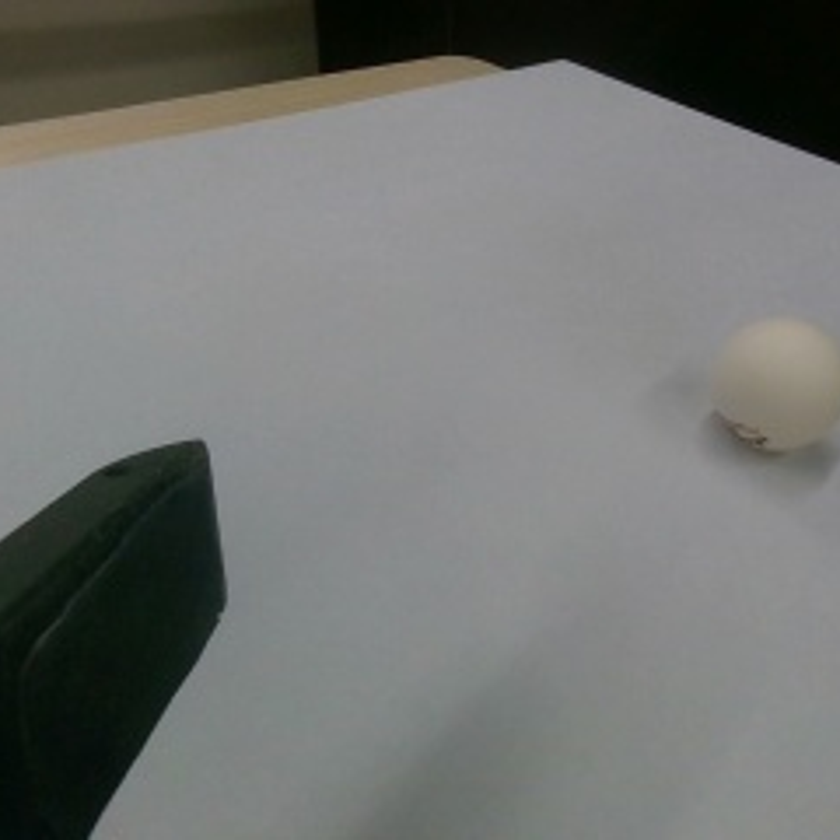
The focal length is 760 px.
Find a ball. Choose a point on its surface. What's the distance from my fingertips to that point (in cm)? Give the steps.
Where the fingertips would meet: at (565, 471), depth ≈ 11.4 cm
Ball: at (782, 379), depth ≈ 21.2 cm
Forward = object depth − fingertip depth = 21.2 − 11.4 = 9.8 cm
Right of the fingertips ≈ 6.9 cm
Down from the fingertips ≈ -1.9 cm
Straight-line distance = √(forward² + right² + down²) = √(9.8² + 6.9² + (-1.9)²) = 12.1 cm
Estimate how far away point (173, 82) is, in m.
1.445
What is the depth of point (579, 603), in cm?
18.5
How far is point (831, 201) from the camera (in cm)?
39.5
